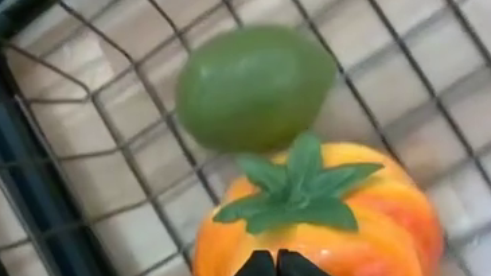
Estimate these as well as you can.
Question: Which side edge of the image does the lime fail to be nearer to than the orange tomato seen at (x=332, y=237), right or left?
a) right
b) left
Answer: a

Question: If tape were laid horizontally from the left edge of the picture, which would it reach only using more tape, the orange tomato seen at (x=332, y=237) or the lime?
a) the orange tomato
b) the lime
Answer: a

